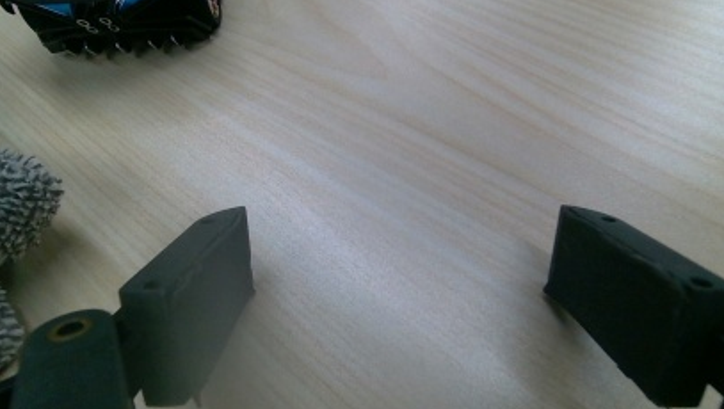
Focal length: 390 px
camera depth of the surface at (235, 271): 81 millimeters.
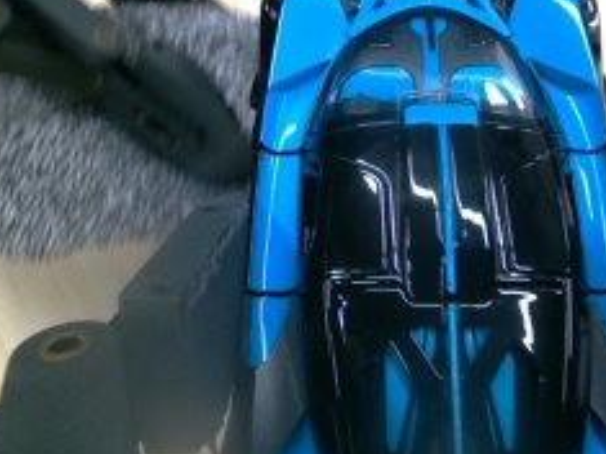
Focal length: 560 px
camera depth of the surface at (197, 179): 147 millimeters.
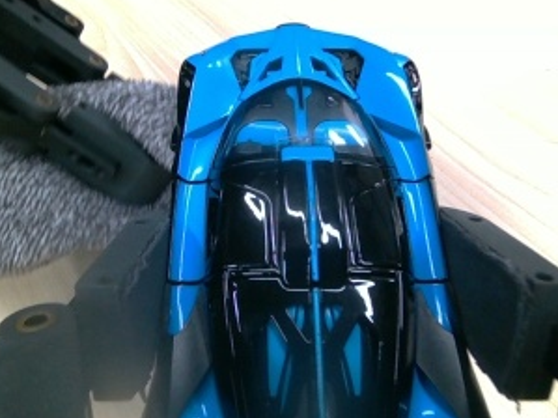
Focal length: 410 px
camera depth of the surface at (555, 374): 65 millimeters.
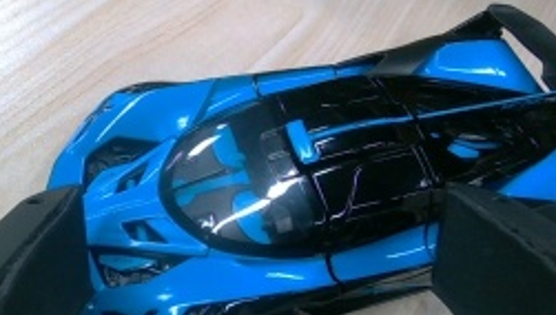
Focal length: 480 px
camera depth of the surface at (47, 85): 147 millimeters.
